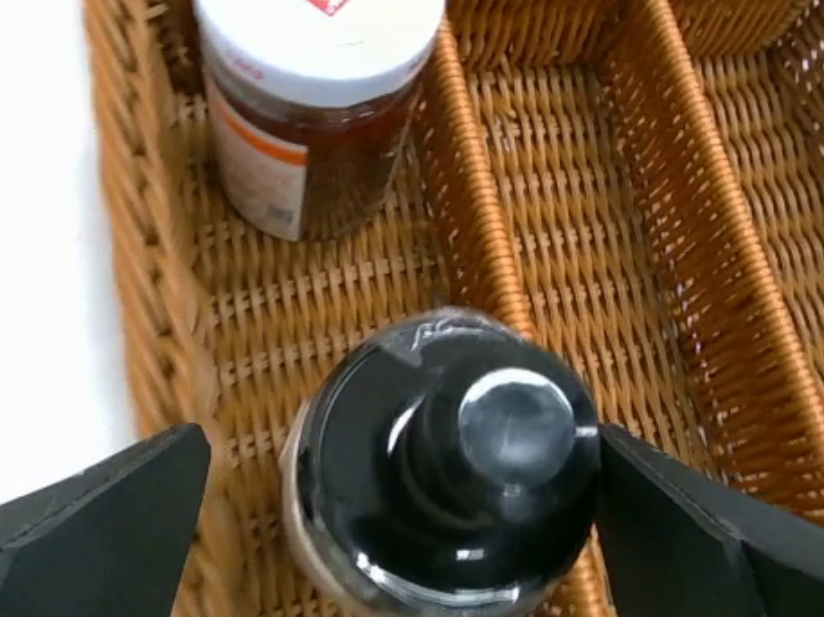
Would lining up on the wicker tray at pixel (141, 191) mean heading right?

No

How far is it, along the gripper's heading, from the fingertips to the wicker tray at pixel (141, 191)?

About 76 mm along the axis.

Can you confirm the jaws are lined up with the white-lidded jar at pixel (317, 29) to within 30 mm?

No

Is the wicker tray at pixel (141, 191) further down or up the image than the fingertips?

In the image, the wicker tray at pixel (141, 191) appears further up.

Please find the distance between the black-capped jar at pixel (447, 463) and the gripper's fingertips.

Something like 50 mm.

